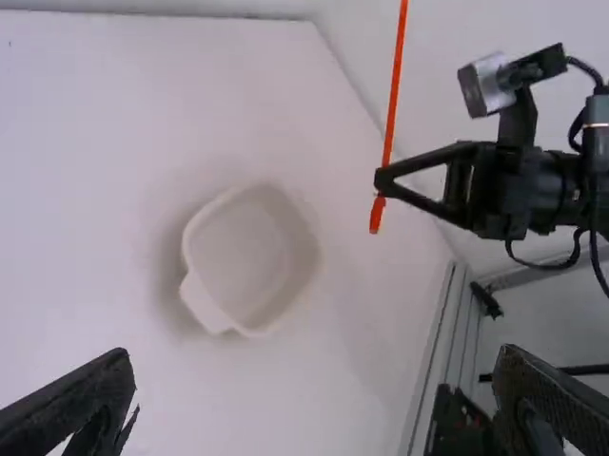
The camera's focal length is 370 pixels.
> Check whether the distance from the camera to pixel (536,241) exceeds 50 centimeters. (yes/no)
yes
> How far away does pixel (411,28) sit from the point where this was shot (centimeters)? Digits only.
80.4
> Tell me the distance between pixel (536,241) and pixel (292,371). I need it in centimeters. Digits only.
71.4
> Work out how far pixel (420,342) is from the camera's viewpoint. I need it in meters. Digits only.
0.671
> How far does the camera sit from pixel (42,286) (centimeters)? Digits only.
27.8
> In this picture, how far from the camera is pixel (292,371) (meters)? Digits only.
0.426
